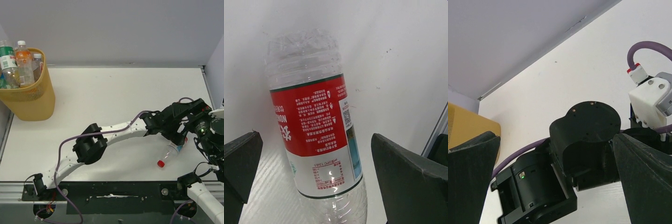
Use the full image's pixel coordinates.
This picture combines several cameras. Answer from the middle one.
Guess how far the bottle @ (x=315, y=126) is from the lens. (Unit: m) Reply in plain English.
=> The estimated depth of the bottle @ (x=315, y=126) from the camera is 0.147 metres.
